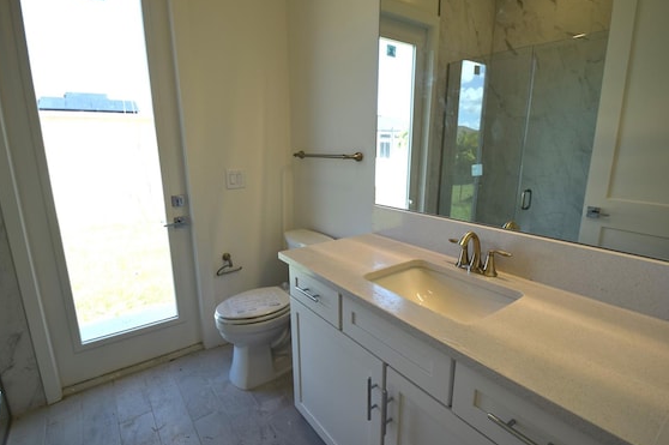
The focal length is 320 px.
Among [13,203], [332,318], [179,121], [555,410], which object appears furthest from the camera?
[179,121]

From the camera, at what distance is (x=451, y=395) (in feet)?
2.68

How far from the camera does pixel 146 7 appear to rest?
167 centimetres

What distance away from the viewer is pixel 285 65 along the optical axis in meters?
2.15

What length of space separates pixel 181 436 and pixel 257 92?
194 centimetres

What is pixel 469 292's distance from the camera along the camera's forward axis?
3.79 feet

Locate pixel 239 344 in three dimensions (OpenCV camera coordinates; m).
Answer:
(-0.53, 0.67, 1.79)

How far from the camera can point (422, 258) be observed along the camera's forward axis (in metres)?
1.32

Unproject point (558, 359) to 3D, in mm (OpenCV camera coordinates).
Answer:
(490, 298, 715)

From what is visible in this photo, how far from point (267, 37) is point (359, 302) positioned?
72.7 inches

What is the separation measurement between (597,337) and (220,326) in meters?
1.58

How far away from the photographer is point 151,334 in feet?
6.69

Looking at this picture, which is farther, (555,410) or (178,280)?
(178,280)

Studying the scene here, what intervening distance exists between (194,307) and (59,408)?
793mm

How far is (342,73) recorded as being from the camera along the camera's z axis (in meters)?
1.74

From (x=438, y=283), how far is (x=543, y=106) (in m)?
0.72

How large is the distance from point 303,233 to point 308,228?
0.24ft

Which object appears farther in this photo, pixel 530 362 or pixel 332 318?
pixel 332 318

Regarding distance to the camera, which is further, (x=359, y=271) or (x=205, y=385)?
(x=205, y=385)

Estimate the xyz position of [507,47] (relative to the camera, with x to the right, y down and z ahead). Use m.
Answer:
(0.61, -0.62, 1.11)

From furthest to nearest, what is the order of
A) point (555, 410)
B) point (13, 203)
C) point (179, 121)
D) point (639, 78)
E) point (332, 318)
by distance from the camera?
1. point (179, 121)
2. point (13, 203)
3. point (332, 318)
4. point (639, 78)
5. point (555, 410)

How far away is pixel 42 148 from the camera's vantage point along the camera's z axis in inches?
61.2

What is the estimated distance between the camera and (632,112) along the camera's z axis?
0.87m
